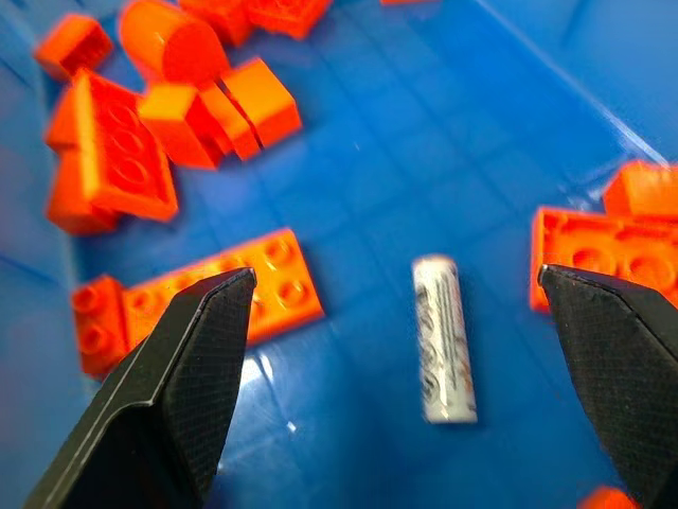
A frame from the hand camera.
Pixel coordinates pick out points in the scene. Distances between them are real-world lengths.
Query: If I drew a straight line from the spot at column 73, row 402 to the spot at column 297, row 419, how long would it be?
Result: 6.6 centimetres
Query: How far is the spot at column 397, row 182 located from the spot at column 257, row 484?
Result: 10.9 centimetres
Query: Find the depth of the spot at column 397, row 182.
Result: 15.7 centimetres
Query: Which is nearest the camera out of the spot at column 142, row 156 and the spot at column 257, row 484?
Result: the spot at column 257, row 484
